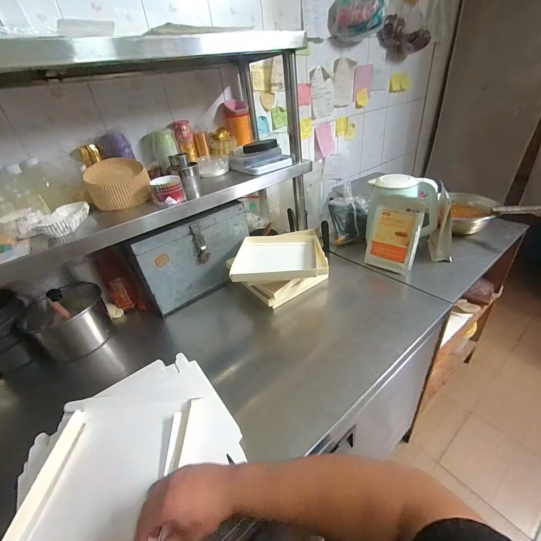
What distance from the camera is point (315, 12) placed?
102.2 centimetres

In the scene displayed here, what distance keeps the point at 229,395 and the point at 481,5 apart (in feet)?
7.188

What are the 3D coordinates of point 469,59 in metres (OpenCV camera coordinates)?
(1.091, -1.158, 1.526)

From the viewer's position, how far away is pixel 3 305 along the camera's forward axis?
727 millimetres

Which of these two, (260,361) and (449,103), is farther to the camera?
(449,103)

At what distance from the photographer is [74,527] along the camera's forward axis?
1.368 ft

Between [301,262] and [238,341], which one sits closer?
[301,262]

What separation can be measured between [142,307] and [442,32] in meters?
1.982

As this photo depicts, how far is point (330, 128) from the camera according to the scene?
127.1cm

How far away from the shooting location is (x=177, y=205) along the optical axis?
2.347ft

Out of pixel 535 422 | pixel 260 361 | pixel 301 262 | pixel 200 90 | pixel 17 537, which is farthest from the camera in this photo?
pixel 535 422

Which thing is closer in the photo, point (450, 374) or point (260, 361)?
point (260, 361)

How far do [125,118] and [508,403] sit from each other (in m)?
1.866

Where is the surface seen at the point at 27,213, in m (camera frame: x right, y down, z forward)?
(-0.529, -0.123, 0.604)

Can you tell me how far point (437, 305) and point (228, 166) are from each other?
2.410 ft

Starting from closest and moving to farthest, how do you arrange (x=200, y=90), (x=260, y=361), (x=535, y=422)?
(x=260, y=361) → (x=200, y=90) → (x=535, y=422)

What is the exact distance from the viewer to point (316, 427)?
538 millimetres

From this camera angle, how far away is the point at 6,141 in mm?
661

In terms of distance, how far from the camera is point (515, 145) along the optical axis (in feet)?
5.076

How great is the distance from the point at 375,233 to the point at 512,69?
134.7 centimetres

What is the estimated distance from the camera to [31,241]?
0.605m

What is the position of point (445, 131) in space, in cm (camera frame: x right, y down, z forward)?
(107.5, -85.3, 170.9)

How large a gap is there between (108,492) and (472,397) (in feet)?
4.746
